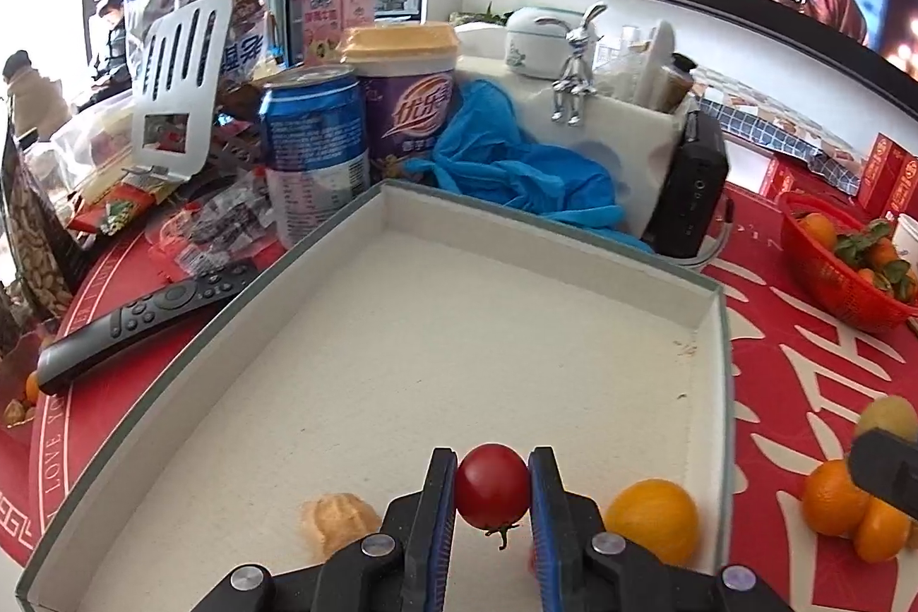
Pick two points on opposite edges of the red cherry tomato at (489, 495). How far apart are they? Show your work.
True size: about 2.2 cm
Edges: (468, 522), (520, 457)
Apparent size = sqrt((520 - 468)^2 + (522 - 457)^2) = 83 px
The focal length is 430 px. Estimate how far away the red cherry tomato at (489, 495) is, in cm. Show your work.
Distance = focal length * true size / apparent size = 430 * 2.2 / 83 = 11.4 cm
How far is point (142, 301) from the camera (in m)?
0.189
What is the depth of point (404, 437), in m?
0.167
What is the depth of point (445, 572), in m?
0.082
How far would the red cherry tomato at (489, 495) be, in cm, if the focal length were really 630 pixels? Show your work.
Distance = focal length * true size / apparent size = 630 * 2.2 / 83 = 16.7 cm
